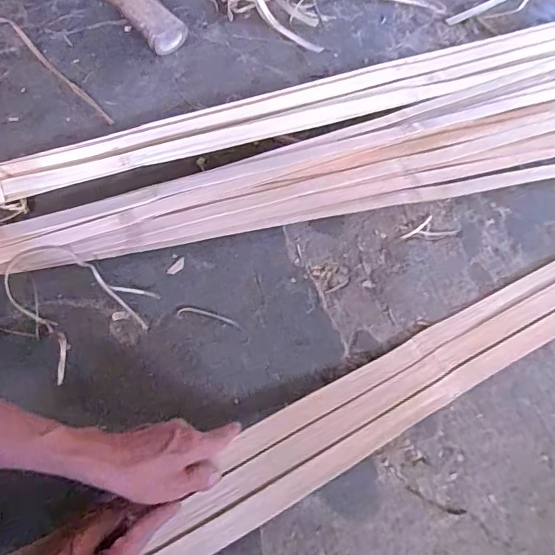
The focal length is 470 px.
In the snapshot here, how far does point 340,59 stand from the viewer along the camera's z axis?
0.86 m

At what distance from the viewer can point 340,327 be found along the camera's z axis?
2.164ft

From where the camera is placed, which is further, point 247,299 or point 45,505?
point 247,299

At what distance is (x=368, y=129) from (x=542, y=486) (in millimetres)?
502

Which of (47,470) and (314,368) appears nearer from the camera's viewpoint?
(47,470)

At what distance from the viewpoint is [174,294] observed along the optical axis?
0.62m

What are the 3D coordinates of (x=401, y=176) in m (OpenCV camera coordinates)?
(0.189, -0.166, 0.770)

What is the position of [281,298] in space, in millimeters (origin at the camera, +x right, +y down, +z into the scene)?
(1, 20, 656)

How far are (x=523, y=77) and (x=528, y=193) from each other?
259 millimetres

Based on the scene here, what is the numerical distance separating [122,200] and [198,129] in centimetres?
17.5

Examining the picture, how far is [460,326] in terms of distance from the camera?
0.69 meters

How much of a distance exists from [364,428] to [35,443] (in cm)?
36.0

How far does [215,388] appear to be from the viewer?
59.3 centimetres

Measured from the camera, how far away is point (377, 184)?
0.76 metres

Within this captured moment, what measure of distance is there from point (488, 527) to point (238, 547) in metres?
0.27

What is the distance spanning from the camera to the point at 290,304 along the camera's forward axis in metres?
0.66

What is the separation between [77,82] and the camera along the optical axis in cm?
72.4

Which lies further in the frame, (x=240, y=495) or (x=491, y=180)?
(x=491, y=180)

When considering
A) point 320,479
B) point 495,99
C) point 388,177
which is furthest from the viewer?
point 495,99

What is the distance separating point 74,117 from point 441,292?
60.8 centimetres

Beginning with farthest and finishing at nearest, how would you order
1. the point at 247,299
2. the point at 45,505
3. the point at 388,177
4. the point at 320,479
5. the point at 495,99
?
the point at 495,99 → the point at 388,177 → the point at 247,299 → the point at 320,479 → the point at 45,505

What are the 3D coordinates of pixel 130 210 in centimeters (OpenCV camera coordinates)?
(-20.0, -9.2, 61.3)

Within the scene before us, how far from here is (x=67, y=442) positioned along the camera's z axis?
0.42m
